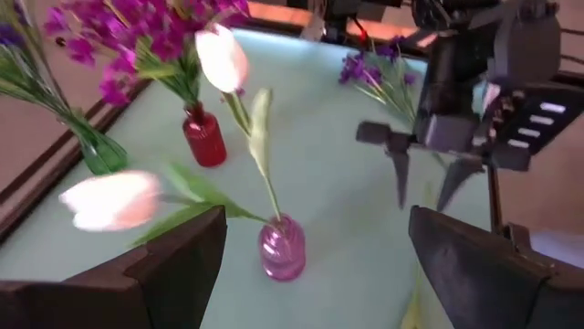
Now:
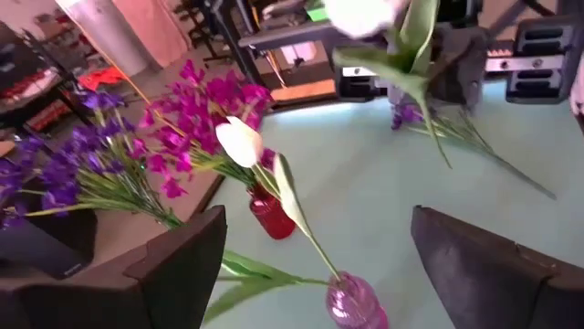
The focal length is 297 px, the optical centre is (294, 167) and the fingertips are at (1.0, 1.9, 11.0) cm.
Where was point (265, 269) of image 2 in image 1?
[220, 198]
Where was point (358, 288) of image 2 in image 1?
[294, 231]
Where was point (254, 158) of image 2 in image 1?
[234, 85]
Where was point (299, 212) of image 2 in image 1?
[263, 152]
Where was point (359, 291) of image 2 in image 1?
[295, 234]
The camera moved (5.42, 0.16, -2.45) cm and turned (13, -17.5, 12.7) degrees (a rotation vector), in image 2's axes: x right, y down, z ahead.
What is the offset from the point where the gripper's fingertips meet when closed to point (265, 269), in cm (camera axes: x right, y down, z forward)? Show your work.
Same point in image 1: (220, 198)
Lens distortion: small
Without the rotation = (220, 198) rotated by (-13, 17.5, -12.7) degrees = (327, 273)
Disparity in x = 327 - 265 = 62 px
Pixels from centre = 327 - 294 = 33 px
Depth = (focal length * move right - pixels from centre * move ahead) / disparity = (297 * 5.42 - 33 * (-2.45)) / 62 = (1609.74 - (-80.85)) / 62 = 1690.59 / 62 = 27.3 cm
Right of the camera = (x - centre x) * depth / focal length = (265 - 294) * 27.3 / 297 = -2.7 cm
Down from the camera = (y - centre y) * depth / focal length = (269 - 167) * 27.3 / 297 = 9.4 cm
Offset = (right, down, depth) - fingertips = (-2.7, 9.4, 27.3) - (1.0, 1.9, 11.0) = (-3.7, 7.5, 16.3) cm
Between the fingers? no
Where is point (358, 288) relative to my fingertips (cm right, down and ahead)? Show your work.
Same point in image 1: (294, 231)
Lens distortion: small
Without the rotation = (294, 231) rotated by (-13, 17.5, -12.7) degrees = (416, 300)
Disparity in x = 416 - 358 = 58 px
Pixels from centre = 416 - 294 = 122 px
Depth = (focal length * move right - pixels from centre * move ahead) / disparity = (297 * 5.42 - 122 * (-2.45)) / 58 = (1609.74 - (-298.9)) / 58 = 1908.64 / 58 = 32.9 cm
Right of the camera = (x - centre x) * depth / focal length = (358 - 294) * 32.9 / 297 = 7.1 cm
Down from the camera = (y - centre y) * depth / focal length = (288 - 167) * 32.9 / 297 = 13.4 cm
Offset = (right, down, depth) - fingertips = (7.1, 13.4, 32.9) - (1.0, 1.9, 11.0) = (6.1, 11.5, 21.9) cm
Between the fingers? no
